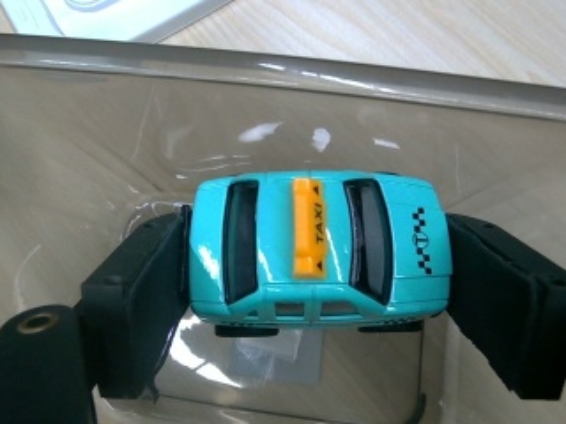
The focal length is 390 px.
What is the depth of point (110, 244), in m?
0.230
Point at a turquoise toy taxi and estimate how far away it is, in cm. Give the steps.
Pixel: (317, 246)
Edge pixels: (191, 253), (450, 253)
Span in pixels = 450 - 191 = 259 px
Real span ≈ 5.8 cm
Distance = focal length * real span / span in pixels = 390 * 5.8 / 259 = 8.7 cm
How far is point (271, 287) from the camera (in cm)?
8.1
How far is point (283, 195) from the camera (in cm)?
8.7
